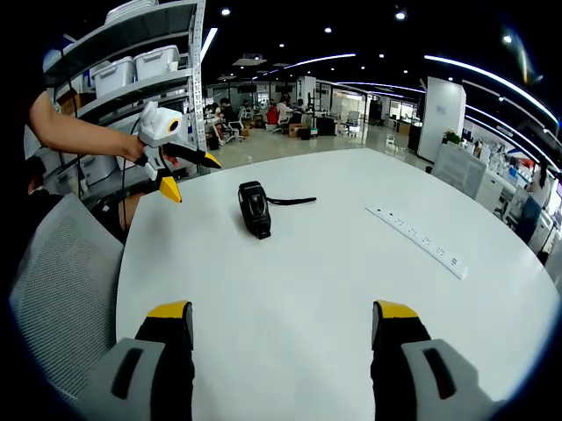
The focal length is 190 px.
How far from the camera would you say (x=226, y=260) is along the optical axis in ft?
0.984

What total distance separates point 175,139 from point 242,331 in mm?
373

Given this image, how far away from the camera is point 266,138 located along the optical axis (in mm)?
4508

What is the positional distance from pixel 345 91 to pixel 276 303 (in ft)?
22.590

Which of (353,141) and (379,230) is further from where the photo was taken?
(353,141)

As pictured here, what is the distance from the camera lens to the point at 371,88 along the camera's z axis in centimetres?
482.1

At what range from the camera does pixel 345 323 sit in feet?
0.673

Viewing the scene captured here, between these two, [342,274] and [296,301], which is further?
[342,274]

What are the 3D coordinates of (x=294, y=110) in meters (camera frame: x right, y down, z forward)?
(0.295, -3.077, 4.708)

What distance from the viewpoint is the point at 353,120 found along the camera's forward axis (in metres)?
5.005

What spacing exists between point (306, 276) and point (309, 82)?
654.2cm

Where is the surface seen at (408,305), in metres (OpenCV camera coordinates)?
(0.188, 0.135, 0.211)

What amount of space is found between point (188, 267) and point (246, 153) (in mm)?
3408

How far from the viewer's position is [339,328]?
200 millimetres

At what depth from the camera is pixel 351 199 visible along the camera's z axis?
468 mm

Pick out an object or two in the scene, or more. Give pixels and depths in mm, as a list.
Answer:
- tape measure (254, 209): 333 mm

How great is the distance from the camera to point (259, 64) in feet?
14.393

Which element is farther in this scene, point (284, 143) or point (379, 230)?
point (284, 143)
